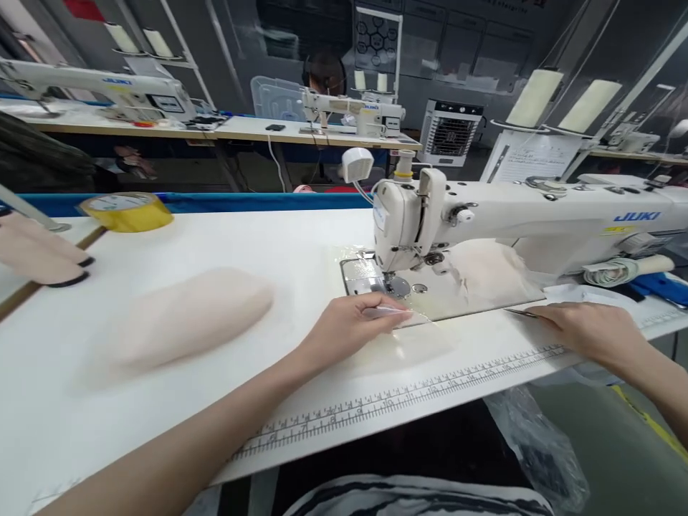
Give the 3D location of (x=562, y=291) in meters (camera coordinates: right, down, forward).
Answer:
(0.382, 0.079, 0.321)

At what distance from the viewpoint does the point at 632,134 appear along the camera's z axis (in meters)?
1.403

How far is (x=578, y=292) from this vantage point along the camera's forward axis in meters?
0.310

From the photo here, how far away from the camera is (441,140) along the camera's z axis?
201.8 cm

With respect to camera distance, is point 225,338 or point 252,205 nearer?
point 225,338

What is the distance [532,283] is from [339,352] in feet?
1.186

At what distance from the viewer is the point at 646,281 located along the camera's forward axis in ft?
0.991

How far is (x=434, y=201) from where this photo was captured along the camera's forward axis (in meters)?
0.168

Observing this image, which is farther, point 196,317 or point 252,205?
point 252,205

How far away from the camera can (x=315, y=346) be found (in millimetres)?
222

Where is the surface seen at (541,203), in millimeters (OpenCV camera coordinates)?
(212, -79, 204)

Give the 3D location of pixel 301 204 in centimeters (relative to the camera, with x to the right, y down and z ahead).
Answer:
(-10.6, -19.3, 67.8)

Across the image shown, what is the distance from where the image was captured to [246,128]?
127.6cm

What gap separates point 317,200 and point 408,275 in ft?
1.417

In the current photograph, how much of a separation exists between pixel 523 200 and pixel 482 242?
0.258m

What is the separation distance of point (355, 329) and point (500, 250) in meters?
0.362

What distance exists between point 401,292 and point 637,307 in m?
0.414

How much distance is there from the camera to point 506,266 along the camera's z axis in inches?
14.25

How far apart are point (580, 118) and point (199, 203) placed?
91.1cm

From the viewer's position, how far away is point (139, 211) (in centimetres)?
50.7
